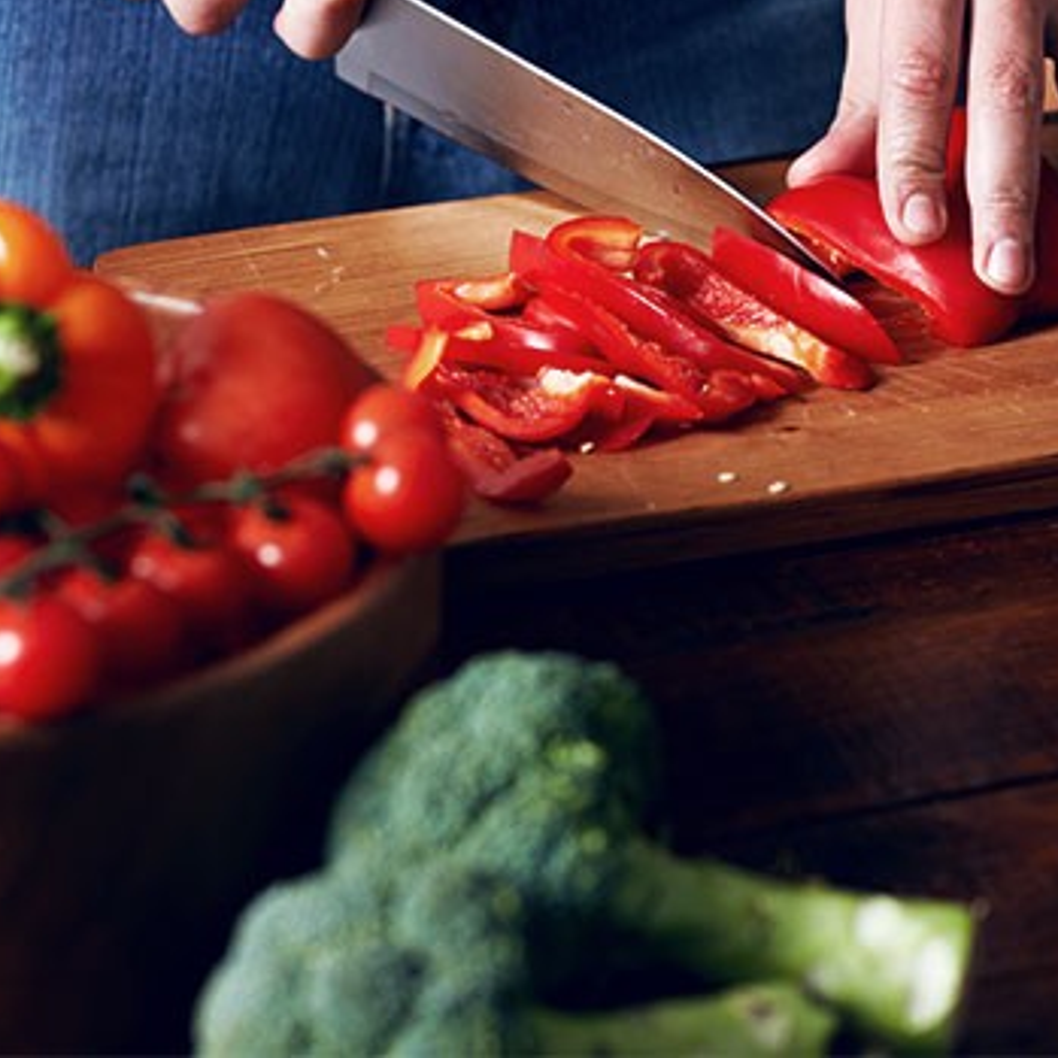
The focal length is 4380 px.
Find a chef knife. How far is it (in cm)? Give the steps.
Pixel: (544, 125)
Endpoints: (356, 28), (816, 265)
Span in pixels = √((816 − 356)² + (265 − 28)²) = 517 px
Actual span ≈ 17.9 cm
Distance from the camera = focal length × actual span ÷ span in pixels = 4380 × 17.9 ÷ 517 = 151.6 cm
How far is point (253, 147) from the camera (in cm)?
163.2
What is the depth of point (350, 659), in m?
1.131
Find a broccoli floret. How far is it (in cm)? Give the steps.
Pixel: (601, 862)
Endpoints: (389, 735), (959, 1007)
Span in pixels = √((959 − 389)² + (1007 − 735)²) = 632 px
Actual span ≈ 16.1 cm
Distance from the camera = focal length × actual span ÷ span in pixels = 4380 × 16.1 ÷ 632 = 111.6 cm
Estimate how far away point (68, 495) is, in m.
1.153
